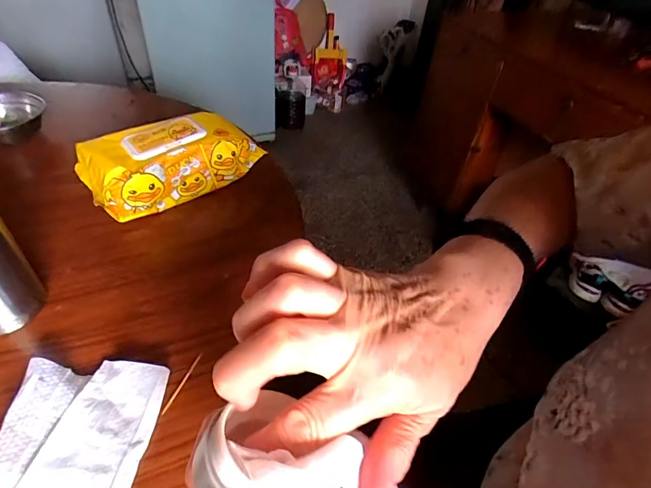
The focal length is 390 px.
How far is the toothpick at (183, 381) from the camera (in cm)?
33.8
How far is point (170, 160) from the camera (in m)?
0.49
